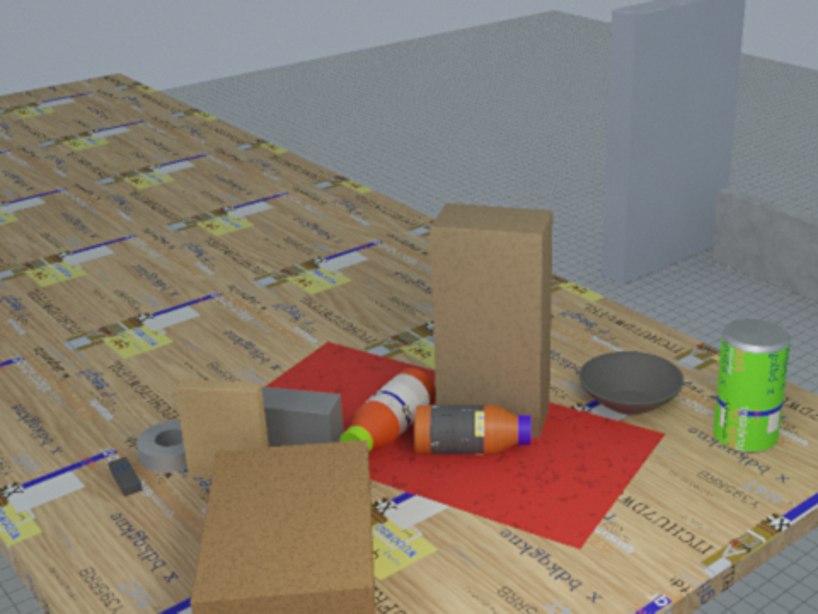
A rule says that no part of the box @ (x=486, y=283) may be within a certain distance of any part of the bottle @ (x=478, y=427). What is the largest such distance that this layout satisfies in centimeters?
0.6
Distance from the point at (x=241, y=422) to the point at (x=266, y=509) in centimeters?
13.1
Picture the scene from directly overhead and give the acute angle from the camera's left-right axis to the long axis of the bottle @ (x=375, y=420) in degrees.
59
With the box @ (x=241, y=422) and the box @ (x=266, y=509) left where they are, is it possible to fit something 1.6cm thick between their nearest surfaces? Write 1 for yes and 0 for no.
1
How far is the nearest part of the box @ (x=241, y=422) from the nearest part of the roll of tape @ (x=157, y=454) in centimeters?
0.6
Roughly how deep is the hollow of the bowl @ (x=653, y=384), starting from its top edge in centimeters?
3.1
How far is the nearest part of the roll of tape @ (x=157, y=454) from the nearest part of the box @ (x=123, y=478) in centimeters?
1.2
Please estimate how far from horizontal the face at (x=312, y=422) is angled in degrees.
89
